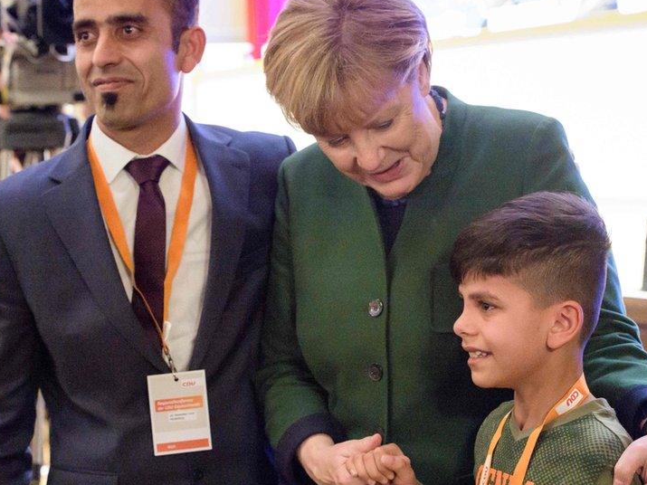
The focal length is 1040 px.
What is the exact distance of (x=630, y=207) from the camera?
252cm

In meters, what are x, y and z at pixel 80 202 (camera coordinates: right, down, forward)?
(-0.41, -0.07, 1.72)

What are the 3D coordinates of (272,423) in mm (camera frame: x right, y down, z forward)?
(-79, 282, 1617)

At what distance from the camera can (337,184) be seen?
1.65 m

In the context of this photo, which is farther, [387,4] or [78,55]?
[78,55]

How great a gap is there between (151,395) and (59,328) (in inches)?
7.2

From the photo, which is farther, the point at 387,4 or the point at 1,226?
the point at 1,226

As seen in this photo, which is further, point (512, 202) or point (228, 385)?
point (228, 385)

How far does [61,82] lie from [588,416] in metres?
1.69

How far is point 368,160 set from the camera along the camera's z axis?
1.44m

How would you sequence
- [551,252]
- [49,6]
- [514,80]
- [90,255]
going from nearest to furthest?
[551,252], [90,255], [49,6], [514,80]

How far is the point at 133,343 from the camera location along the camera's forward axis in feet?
5.45

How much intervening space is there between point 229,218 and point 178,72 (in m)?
0.31

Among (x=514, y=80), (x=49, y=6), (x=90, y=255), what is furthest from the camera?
(x=514, y=80)

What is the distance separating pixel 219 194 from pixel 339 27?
441 millimetres

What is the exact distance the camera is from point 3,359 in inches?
66.1

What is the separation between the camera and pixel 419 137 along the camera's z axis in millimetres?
1494

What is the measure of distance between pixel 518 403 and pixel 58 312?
749 mm

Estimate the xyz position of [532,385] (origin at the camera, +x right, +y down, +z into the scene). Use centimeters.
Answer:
(28, 19, 139)

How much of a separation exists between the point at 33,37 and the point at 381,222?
1.25 m

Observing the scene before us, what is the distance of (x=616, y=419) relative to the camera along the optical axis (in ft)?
4.44

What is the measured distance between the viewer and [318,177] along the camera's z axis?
5.52ft

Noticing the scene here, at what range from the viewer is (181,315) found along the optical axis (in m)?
1.73
